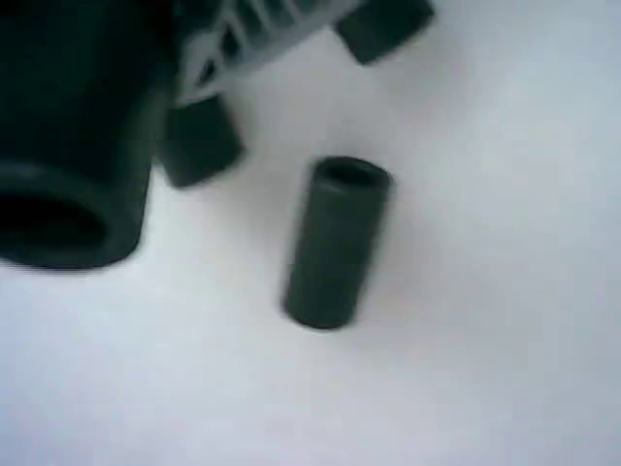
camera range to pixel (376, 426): 20.2 cm
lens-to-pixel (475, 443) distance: 20.8 cm
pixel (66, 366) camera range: 18.6 cm
